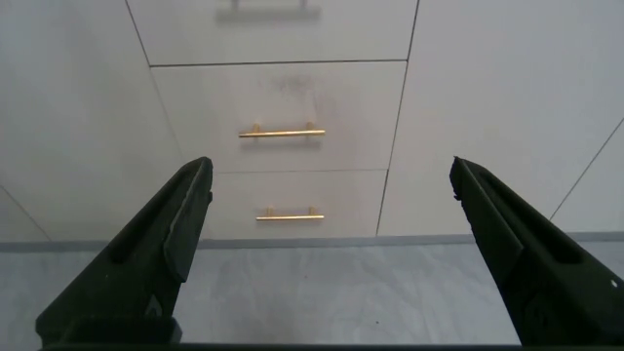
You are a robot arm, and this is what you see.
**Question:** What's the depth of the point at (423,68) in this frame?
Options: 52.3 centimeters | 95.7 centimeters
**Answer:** 52.3 centimeters

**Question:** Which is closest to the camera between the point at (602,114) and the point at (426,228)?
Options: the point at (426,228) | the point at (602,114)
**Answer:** the point at (602,114)

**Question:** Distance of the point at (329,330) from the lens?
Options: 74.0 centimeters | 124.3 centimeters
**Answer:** 74.0 centimeters

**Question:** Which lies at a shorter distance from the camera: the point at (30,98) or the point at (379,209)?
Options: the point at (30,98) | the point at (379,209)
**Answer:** the point at (30,98)

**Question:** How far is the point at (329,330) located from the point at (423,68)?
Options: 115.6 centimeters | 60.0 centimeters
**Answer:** 60.0 centimeters

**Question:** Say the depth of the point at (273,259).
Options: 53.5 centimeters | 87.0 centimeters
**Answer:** 87.0 centimeters

